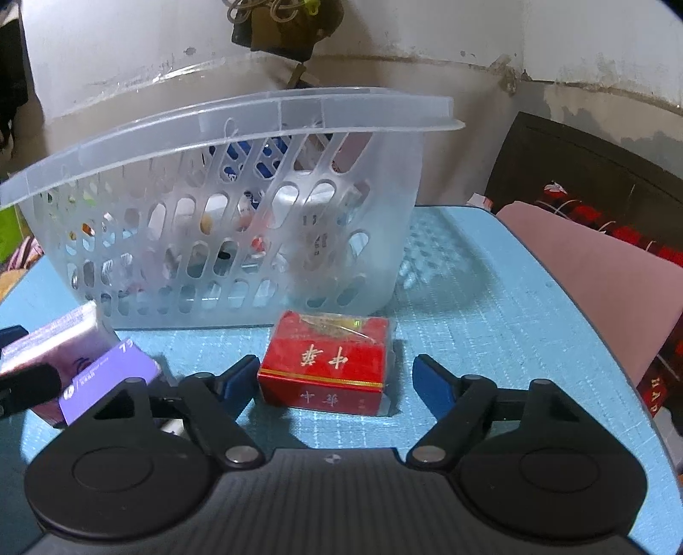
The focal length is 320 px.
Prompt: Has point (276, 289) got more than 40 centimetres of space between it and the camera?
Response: no

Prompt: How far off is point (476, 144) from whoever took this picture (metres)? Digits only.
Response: 1.050

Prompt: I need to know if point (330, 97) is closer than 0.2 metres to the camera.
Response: yes

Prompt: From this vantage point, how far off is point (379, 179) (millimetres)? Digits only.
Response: 136

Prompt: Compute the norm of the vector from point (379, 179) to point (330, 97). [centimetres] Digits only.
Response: 4.4

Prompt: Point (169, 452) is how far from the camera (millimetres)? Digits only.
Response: 51

